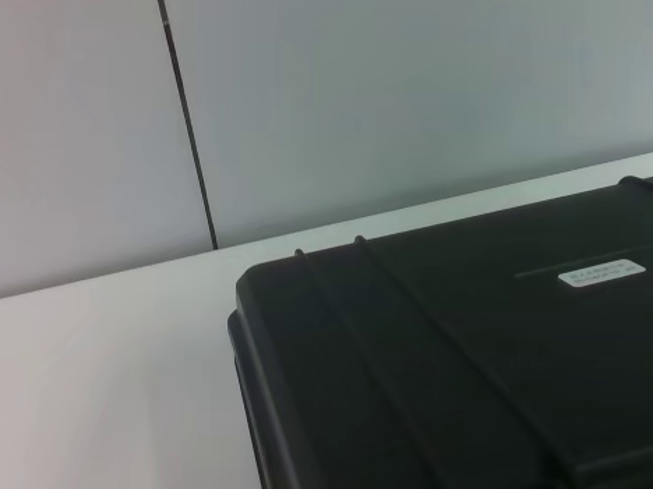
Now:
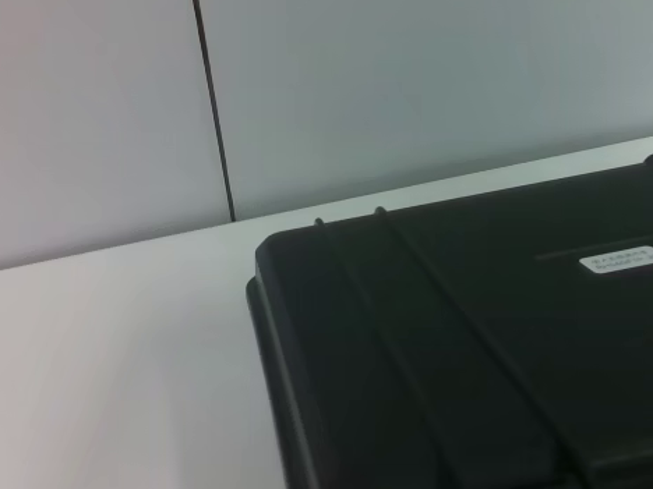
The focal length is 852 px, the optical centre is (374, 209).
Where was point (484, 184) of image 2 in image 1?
[465, 207]
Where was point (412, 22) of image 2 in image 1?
[386, 51]
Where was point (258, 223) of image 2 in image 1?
[241, 250]
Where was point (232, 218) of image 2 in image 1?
[214, 245]
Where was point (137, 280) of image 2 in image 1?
[118, 311]
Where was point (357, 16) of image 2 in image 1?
[332, 45]
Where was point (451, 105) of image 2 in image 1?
[429, 130]
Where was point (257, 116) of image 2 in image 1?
[235, 145]
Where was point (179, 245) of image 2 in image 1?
[161, 275]
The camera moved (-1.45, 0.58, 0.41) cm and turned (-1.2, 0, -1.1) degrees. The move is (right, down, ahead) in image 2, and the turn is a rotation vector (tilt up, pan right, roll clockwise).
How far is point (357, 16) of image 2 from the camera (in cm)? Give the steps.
Match in image 1: (332, 45)
Lens distortion: small
Corrected for the turn = (332, 45) rotated by (1.2, 0, 1.1) degrees = (335, 26)
Parallax in x = 335 - 357 = -22 px
Pixels from centre = 335 - 374 = -39 px
Depth = (focal length × move right - pixels from centre × move ahead) / parallax = (852 × (-1.45) - (-39) × 0.41) / (-22) = (-1235.4 - (-15.99)) / (-22) = -1219.41 / (-22) = 55.4 cm
